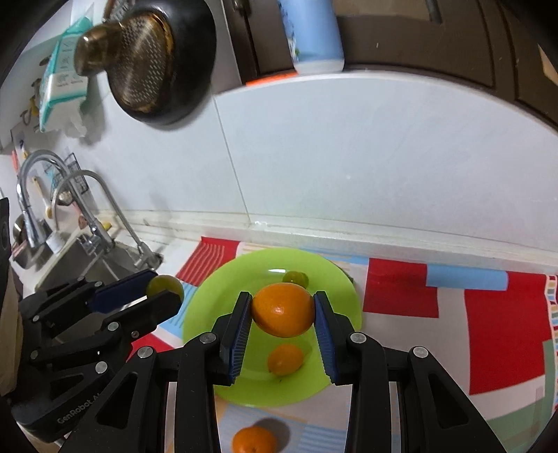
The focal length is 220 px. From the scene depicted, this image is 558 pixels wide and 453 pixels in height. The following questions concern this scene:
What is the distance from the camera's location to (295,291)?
0.113 meters

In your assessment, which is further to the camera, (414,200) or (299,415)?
(414,200)

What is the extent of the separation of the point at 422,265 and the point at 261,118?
28.3 centimetres

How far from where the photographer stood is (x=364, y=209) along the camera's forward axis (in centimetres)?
25.8

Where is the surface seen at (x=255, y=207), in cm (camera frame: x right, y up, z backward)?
(-4.0, 5.0, -32.3)

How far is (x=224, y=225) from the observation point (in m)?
0.360

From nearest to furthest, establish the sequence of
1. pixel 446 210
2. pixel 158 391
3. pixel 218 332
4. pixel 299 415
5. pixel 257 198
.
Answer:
pixel 158 391
pixel 218 332
pixel 299 415
pixel 446 210
pixel 257 198

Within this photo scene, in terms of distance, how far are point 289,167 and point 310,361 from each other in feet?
0.742

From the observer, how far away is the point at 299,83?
7.10 inches

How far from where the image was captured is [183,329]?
0.240 metres

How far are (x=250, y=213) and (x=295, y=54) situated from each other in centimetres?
23.9

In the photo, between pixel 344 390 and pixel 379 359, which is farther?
pixel 344 390

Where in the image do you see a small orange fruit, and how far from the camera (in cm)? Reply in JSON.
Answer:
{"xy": [285, 360], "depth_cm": 18.6}

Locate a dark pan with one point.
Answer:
(157,63)

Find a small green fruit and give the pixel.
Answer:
[295,278]

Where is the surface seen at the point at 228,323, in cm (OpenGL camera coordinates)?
(-2.4, -3.8, -9.0)

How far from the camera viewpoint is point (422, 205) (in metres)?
0.221

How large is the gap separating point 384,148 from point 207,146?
233 mm

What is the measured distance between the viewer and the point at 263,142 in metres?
0.244

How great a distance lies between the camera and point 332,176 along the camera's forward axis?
24.5 cm

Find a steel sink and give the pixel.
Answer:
(87, 265)
